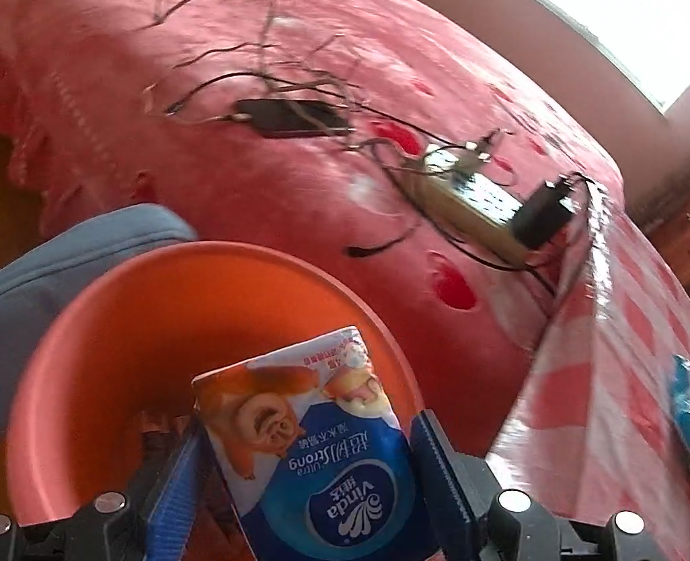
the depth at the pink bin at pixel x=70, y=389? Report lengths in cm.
roughly 16 cm
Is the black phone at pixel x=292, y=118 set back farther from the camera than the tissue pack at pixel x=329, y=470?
yes
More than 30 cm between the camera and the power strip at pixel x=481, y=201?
yes
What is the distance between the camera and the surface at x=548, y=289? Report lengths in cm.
roughly 43 cm
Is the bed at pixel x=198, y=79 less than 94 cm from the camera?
yes
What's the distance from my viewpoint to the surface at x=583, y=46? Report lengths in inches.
roughly 78 in
